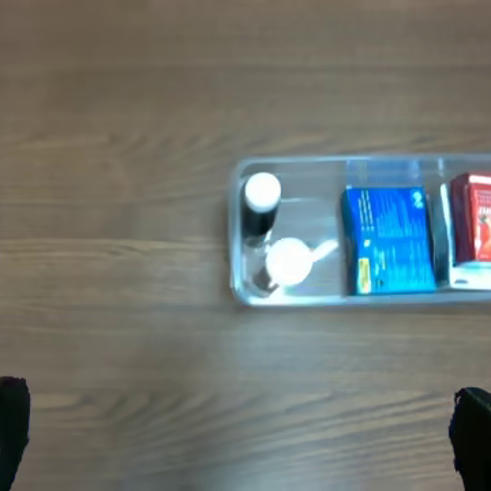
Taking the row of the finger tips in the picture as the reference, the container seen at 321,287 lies above it.
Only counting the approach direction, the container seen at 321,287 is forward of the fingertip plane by 0.338 metres.
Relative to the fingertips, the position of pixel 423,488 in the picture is lower.
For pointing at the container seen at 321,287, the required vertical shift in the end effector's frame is down.
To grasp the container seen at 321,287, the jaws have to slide right.
